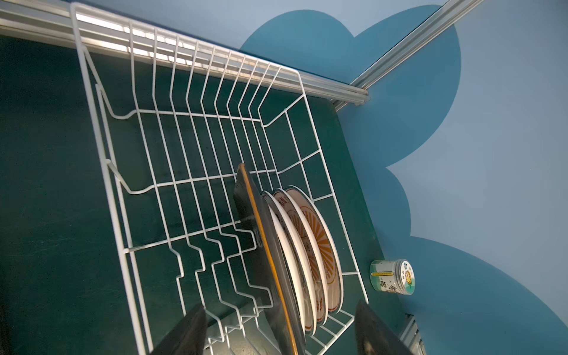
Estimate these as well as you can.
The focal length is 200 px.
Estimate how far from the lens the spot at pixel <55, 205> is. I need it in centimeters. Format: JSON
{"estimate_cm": 23.7}
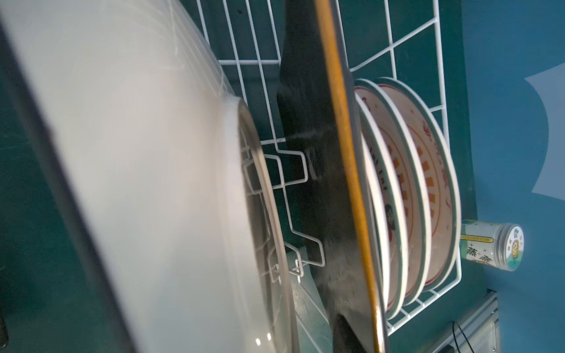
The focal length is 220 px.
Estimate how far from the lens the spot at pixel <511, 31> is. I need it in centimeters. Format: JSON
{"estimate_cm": 44.2}
